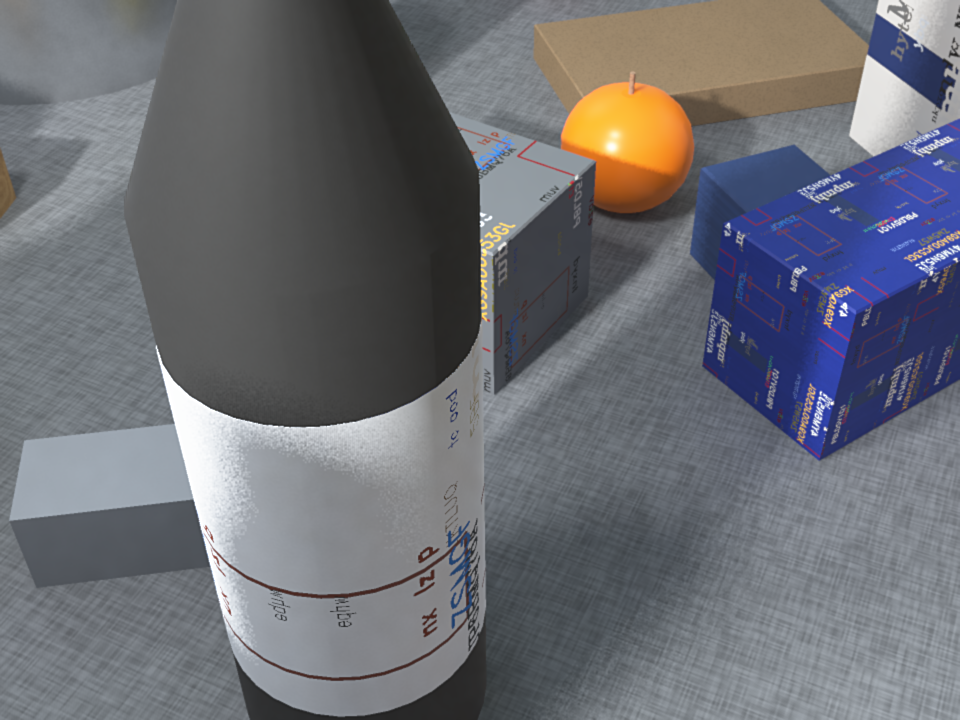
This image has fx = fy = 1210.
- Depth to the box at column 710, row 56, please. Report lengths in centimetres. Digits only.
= 64.7
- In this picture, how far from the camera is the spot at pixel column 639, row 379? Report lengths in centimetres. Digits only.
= 48.8
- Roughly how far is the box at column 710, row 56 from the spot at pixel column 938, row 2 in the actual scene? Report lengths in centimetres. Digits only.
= 13.6
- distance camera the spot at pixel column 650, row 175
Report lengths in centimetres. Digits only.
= 54.1
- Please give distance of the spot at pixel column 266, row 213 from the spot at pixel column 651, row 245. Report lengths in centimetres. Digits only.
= 35.1
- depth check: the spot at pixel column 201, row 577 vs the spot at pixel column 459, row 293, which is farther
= spot at pixel column 201, row 577
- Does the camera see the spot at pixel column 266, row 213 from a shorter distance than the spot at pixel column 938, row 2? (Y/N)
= Y.
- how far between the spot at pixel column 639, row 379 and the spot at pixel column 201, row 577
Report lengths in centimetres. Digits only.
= 18.8
